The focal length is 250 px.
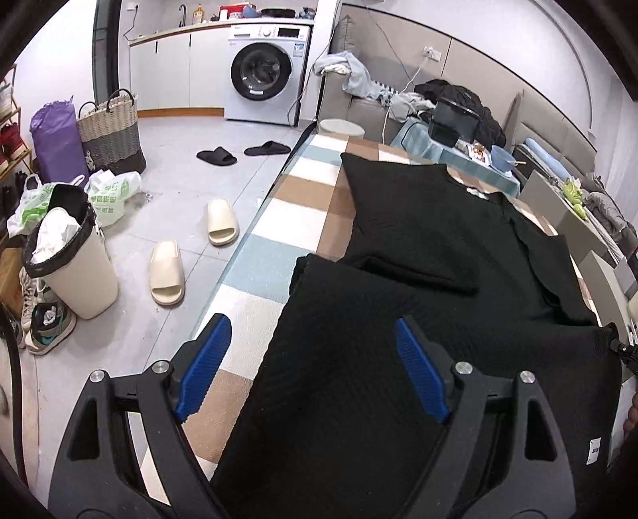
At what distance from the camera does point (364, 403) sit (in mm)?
133

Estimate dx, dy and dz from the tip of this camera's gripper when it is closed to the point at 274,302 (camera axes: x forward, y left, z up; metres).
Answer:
(0.061, 0.028, -0.005)

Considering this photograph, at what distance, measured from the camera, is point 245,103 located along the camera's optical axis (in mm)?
2312

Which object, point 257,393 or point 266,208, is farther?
point 266,208

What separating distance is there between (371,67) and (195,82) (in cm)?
214.3

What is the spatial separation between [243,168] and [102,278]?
1285mm

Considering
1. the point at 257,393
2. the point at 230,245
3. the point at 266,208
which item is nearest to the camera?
the point at 257,393

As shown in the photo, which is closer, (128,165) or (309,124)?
(128,165)

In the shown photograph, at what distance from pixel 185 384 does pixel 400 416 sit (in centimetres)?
13.6

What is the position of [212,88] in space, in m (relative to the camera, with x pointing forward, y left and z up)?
(2.248, 1.135, 1.914)

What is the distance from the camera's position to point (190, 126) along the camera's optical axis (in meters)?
2.264

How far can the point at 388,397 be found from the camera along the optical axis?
135 mm

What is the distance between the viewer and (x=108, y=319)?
2.464 feet

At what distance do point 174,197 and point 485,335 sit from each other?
1.643 metres

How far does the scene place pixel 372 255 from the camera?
21.8 cm

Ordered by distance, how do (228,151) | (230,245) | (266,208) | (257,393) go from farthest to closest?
(228,151), (230,245), (266,208), (257,393)

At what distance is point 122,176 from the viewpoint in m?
1.122

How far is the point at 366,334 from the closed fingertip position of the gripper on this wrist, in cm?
5.4

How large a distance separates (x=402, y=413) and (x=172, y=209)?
4.981 feet

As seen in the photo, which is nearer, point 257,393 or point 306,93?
point 257,393

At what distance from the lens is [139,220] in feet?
3.905

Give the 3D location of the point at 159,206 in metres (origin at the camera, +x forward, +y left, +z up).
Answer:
(1.307, 0.934, 0.287)

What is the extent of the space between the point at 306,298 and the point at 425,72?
3441mm

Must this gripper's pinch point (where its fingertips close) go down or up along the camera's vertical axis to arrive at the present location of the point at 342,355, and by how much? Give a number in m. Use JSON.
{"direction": "down", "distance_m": 0.034}

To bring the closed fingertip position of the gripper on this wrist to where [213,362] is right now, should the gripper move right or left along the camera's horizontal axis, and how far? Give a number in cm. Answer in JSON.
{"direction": "left", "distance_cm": 3.8}

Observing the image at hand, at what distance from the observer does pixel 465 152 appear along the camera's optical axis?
1.180 m

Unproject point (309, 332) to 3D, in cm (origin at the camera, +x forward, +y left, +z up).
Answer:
(15.4, 0.0, -5.2)
